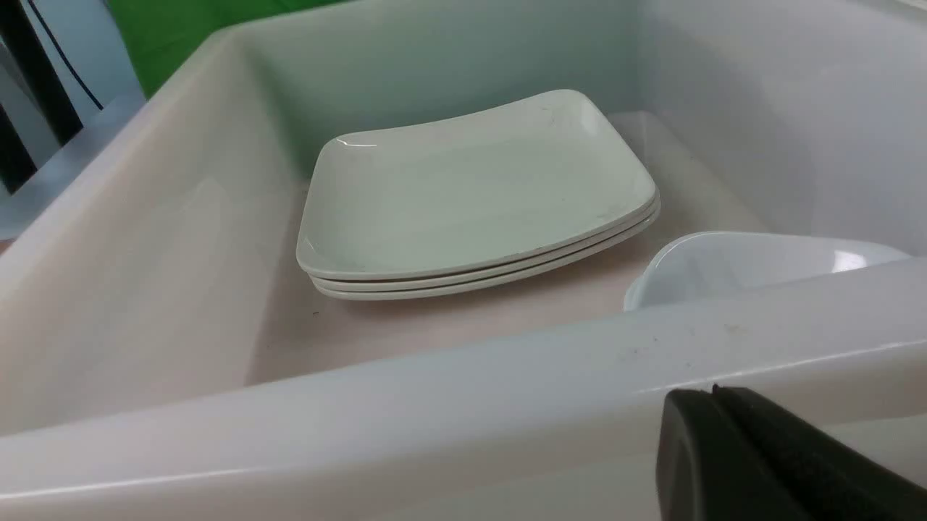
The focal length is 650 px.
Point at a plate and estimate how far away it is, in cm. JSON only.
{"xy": [468, 192], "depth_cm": 47.7}
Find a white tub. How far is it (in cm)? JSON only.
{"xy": [757, 92], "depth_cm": 40.6}
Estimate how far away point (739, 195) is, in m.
0.445
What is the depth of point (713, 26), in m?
0.445
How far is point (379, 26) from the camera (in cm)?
54.8
